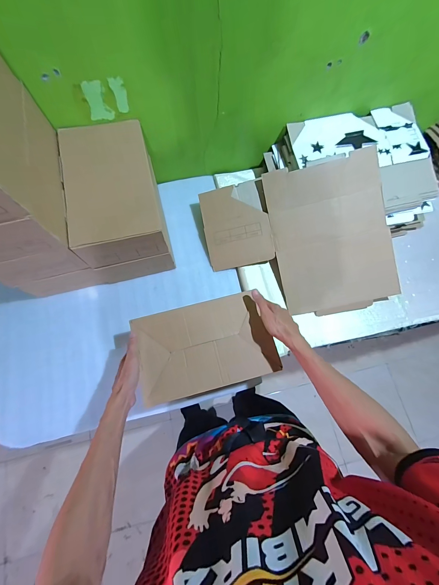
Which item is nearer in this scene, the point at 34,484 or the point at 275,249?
the point at 275,249

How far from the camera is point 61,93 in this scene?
54.5cm

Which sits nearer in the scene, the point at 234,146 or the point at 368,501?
the point at 368,501

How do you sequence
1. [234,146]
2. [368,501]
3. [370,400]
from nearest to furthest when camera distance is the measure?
[368,501], [370,400], [234,146]

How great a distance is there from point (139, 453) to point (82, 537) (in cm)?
114.9

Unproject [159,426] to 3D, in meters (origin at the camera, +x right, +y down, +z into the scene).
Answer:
(-0.321, 0.712, 1.370)

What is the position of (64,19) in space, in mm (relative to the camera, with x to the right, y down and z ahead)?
(-267, -472, 445)

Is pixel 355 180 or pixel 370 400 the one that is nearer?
pixel 370 400

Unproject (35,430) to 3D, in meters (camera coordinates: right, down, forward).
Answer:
(-0.455, 0.341, 0.636)

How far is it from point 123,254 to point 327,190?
0.569m

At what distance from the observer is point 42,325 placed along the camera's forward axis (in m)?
0.723

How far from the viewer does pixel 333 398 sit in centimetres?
44.2

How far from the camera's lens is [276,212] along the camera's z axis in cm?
73.6

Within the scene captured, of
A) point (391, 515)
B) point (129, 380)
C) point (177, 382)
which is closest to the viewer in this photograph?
point (391, 515)

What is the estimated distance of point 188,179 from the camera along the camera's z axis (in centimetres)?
86.5

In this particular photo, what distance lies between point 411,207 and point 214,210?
1.861 feet

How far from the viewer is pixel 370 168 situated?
27.33 inches

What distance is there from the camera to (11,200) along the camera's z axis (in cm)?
38.2

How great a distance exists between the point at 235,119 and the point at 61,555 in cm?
91.4

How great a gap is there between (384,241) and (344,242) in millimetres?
103

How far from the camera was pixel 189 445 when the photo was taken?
1.913 feet

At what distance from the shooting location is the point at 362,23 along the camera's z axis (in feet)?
1.822

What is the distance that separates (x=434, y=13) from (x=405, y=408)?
1597 mm
